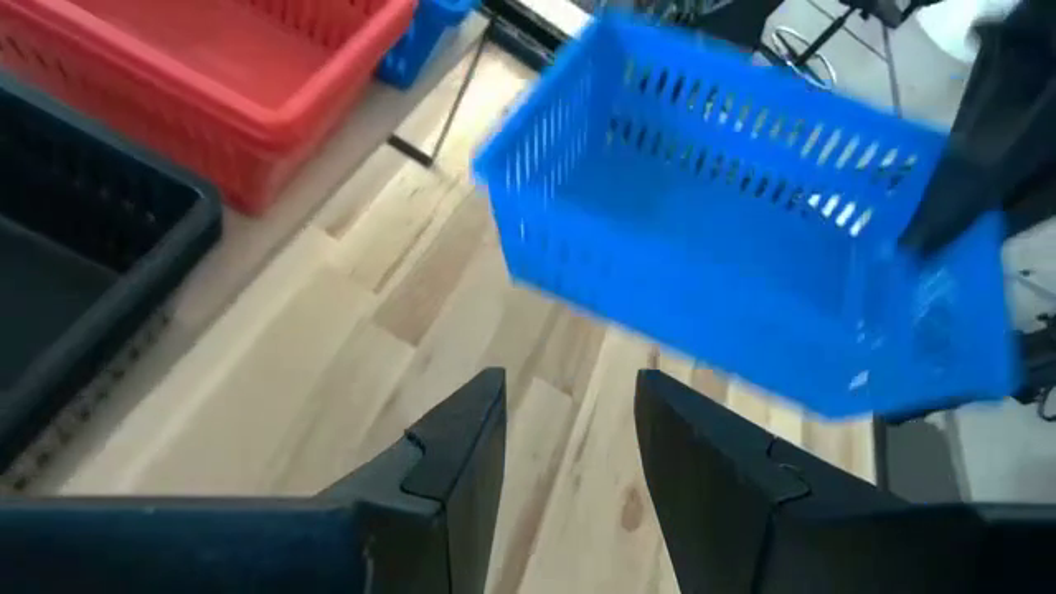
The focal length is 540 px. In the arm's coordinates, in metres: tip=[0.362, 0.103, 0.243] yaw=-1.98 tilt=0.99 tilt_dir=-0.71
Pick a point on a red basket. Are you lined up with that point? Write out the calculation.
Red basket: at (248, 58)
Where the gripper would land, going straight down: (367, 559)
Gap right in the image ≈ -0.112 m
Gap up in the image ≈ 0.186 m
Image right, in the arm's axes = (cos(yaw), sin(yaw)) = (cos(-1.98), sin(-1.98)) = (-0.398, -0.917)
Image up, in the arm's axes = (-sin(yaw), cos(yaw)) = (0.917, -0.398)
Move = gap right * image right + gap up * image up = -0.112 * (-0.398, -0.917) + 0.186 * (0.917, -0.398) = (0.215, 0.029) m
New position = tip + move = (0.362, 0.103) + (0.215, 0.029) = (0.577, 0.132) m
Length of the move = sqrt(0.215^2 + 0.029^2) = 0.217 m
Lined up (within 0.02 m)? 0.217 >= 0.02, so no
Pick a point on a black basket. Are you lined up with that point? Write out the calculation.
Black basket: at (108, 213)
Where the gripper would land, going straight down: (367, 559)
Gap right in the image ≈ -0.119 m
Gap up in the image ≈ 0.066 m
Image right, in the arm's axes = (cos(yaw), sin(yaw)) = (cos(-1.98), sin(-1.98)) = (-0.398, -0.917)
Image up, in the arm's axes = (-sin(yaw), cos(yaw)) = (0.917, -0.398)
Move = gap right * image right + gap up * image up = -0.119 * (-0.398, -0.917) + 0.066 * (0.917, -0.398) = (0.108, 0.083) m
New position = tip + move = (0.362, 0.103) + (0.108, 0.083) = (0.470, 0.186) m
Length of the move = sqrt(0.108^2 + 0.083^2) = 0.136 m
Lined up (within 0.02 m)? 0.136 >= 0.02, so no
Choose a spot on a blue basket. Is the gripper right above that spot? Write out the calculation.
Blue basket: at (705, 190)
Where the gripper would land, going straight down: (367, 559)
Gap right in the image ≈ 0.114 m
Gap up in the image ≈ 0.155 m
Image right, in the arm's axes = (cos(yaw), sin(yaw)) = (cos(-1.98), sin(-1.98)) = (-0.398, -0.917)
Image up, in the arm's axes = (-sin(yaw), cos(yaw)) = (0.917, -0.398)
Move = gap right * image right + gap up * image up = 0.114 * (-0.398, -0.917) + 0.155 * (0.917, -0.398) = (0.097, -0.166) m
New position = tip + move = (0.362, 0.103) + (0.097, -0.166) = (0.459, -0.063) m
Length of the move = sqrt(0.097^2 + (-0.166)^2) = 0.192 m
Lined up (within 0.02 m)? 0.192 >= 0.02, so no
